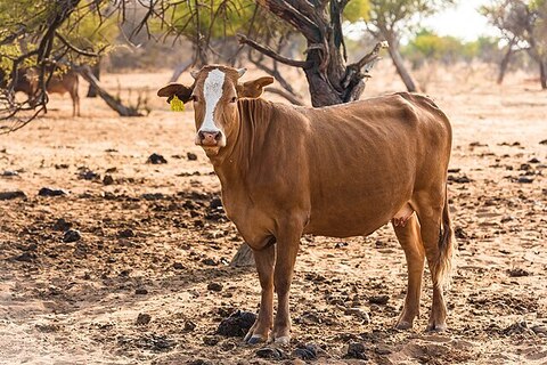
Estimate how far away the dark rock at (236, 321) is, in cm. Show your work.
Edge pixels: (216, 332), (256, 315)
Actual size ≈ 27.9 cm
Size in pixels = √((256 − 216)² + (332 − 315)²) = 43 px
Focal length ≈ 1720 px
Depth = focal length × actual size / size in pixels = 1720 × 27.9 / 43 = 1116.0 cm
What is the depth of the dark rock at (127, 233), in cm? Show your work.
Edge pixels: (118, 234), (134, 232)
Actual size ≈ 15.1 cm
Size in pixels = √((134 − 118)² + (234 − 232)²) = 16 px
Depth = focal length × actual size / size in pixels = 1720 × 15.1 / 16 = 1623.2 cm
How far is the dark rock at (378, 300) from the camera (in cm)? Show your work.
Edge pixels: (368, 298), (389, 298)
Actual size ≈ 15.7 cm
Size in pixels = 389 − 368 = 21 px
Depth = focal length × actual size / size in pixels = 1720 × 15.7 / 21 = 1285.9 cm
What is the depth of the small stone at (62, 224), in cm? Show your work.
Edge pixels: (53, 224), (72, 224)
Actual size ≈ 18.7 cm
Size in pixels = 72 − 53 = 19 px
Depth = focal length × actual size / size in pixels = 1720 × 18.7 / 19 = 1692.8 cm
